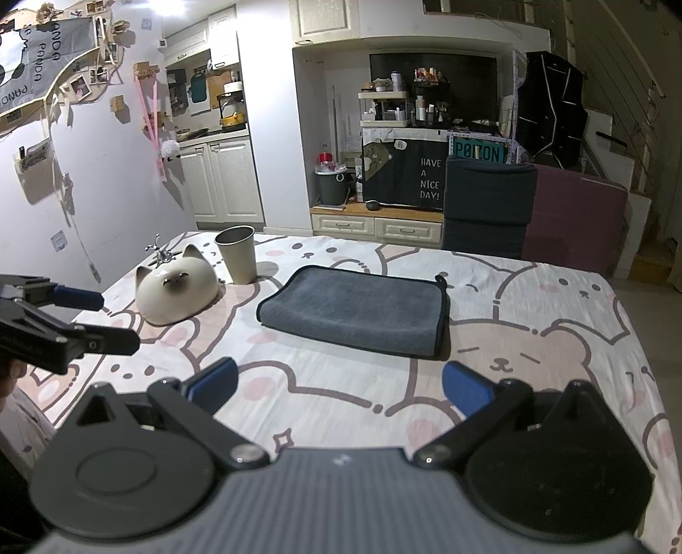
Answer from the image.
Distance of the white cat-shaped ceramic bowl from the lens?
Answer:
~530 mm
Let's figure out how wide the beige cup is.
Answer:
~66 mm
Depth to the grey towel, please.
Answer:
~541 mm
